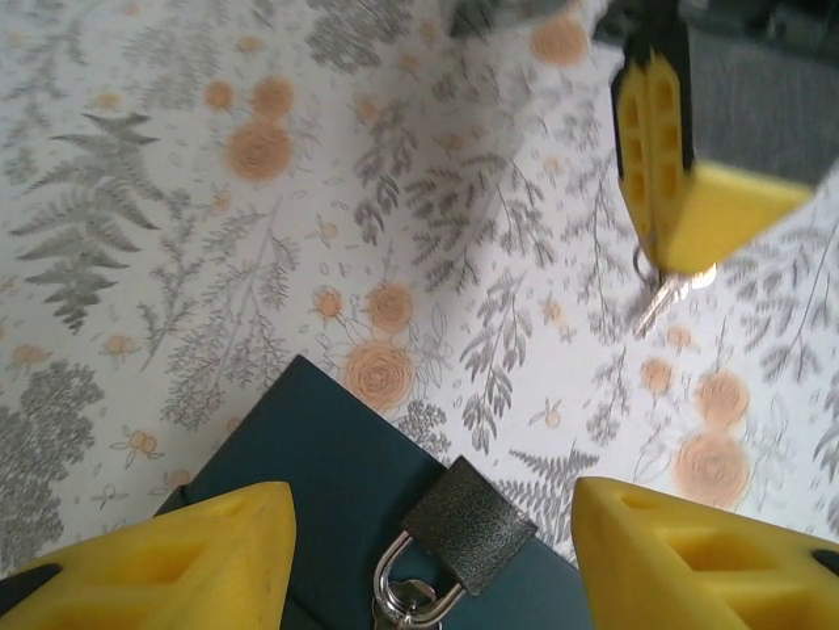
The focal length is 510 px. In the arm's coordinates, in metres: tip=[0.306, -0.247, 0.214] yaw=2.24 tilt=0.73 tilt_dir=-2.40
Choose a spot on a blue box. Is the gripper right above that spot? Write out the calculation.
Blue box: pixel (329, 479)
Where the gripper would land: (447, 487)
Error right in the picture ≈ -0.039 m
Error up in the picture ≈ 0.003 m
Picture right, in the arm's axes = (cos(yaw), sin(yaw)) = (cos(2.24), sin(2.24)) = (-0.620, 0.784)
Picture up, in the arm's axes = (-sin(yaw), cos(yaw)) = (-0.784, -0.620)
Move = error right × picture right + error up × picture up = -0.039 × (-0.620, 0.784) + 0.003 × (-0.784, -0.620) = (0.022, -0.032) m
Target = tip + move = (0.306, -0.247) + (0.022, -0.032) = (0.328, -0.279) m
Length of the move = √(0.022² + (-0.032)²) = 0.039 m
Lined up (within 0.02 m)? 0.039 ≥ 0.02, so no
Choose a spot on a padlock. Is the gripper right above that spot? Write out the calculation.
Padlock: pixel (468, 528)
Where the gripper would land: (447, 487)
Error right in the picture ≈ 0.006 m
Error up in the picture ≈ -0.011 m
Picture right, in the arm's axes = (cos(yaw), sin(yaw)) = (cos(2.24), sin(2.24)) = (-0.620, 0.784)
Picture up, in the arm's axes = (-sin(yaw), cos(yaw)) = (-0.784, -0.620)
Move = error right × picture right + error up × picture up = 0.006 × (-0.620, 0.784) + (-0.011) × (-0.784, -0.620) = (0.005, 0.012) m
Target = tip + move = (0.306, -0.247) + (0.005, 0.012) = (0.311, -0.235) m
Length of the move = √(0.005² + 0.012²) = 0.013 m
Lined up (within 0.02 m)? 0.013 < 0.02, so yes
